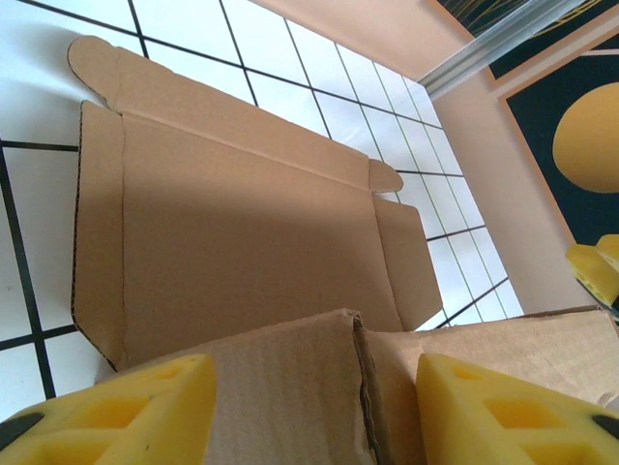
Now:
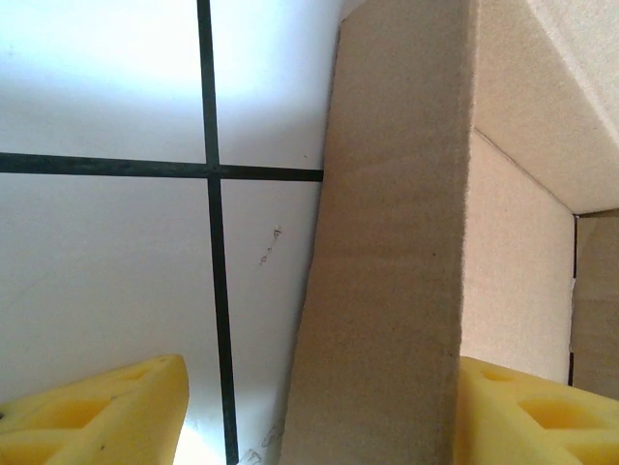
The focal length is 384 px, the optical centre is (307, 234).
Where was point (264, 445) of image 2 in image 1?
out of view
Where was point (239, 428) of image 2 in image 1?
out of view
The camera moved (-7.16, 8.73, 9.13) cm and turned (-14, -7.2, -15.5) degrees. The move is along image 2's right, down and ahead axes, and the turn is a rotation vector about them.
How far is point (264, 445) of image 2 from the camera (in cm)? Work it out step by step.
Same point in image 1: out of view, so can't triangulate
Estimated depth ≈ 11.3 cm
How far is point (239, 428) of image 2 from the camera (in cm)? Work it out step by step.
Same point in image 1: out of view, so can't triangulate
Estimated depth ≈ 10.8 cm
